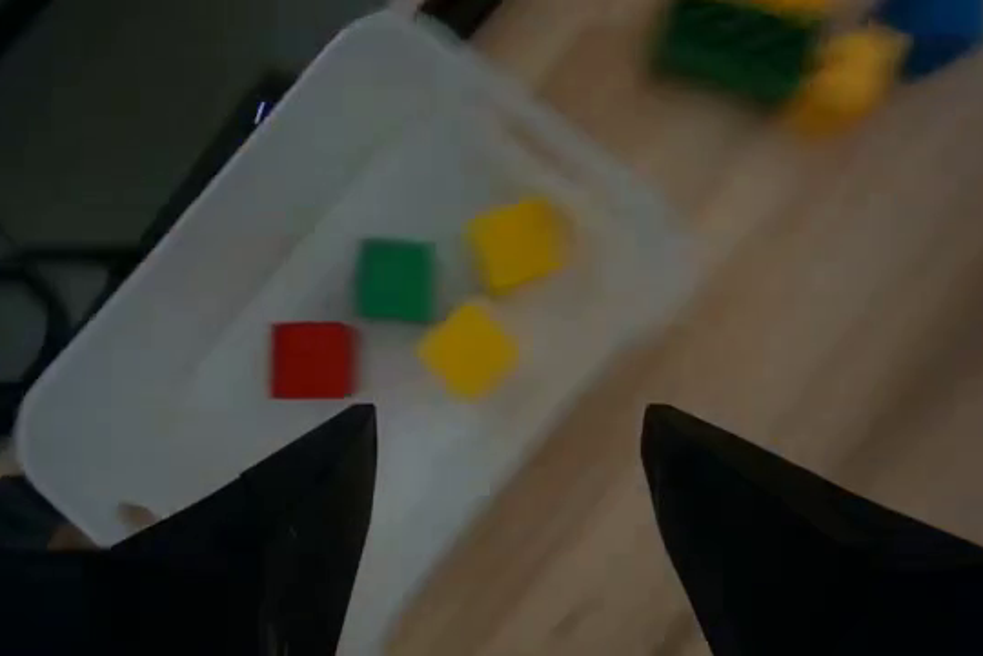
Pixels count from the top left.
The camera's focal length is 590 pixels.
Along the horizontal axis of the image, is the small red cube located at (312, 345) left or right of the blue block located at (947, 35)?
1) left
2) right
1) left
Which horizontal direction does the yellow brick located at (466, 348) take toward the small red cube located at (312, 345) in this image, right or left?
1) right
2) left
2) left
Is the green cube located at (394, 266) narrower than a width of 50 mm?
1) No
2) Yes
2) Yes
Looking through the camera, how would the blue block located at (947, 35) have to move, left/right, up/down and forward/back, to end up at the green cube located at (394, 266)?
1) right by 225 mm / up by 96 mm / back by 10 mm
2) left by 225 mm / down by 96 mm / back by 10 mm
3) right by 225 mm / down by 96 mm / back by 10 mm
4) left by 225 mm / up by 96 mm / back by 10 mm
2) left by 225 mm / down by 96 mm / back by 10 mm
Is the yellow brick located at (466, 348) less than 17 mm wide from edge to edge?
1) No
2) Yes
1) No
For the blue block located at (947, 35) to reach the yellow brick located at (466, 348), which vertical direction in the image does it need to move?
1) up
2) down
2) down
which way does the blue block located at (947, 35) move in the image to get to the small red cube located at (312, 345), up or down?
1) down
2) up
1) down
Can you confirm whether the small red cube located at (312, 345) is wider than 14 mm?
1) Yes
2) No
1) Yes
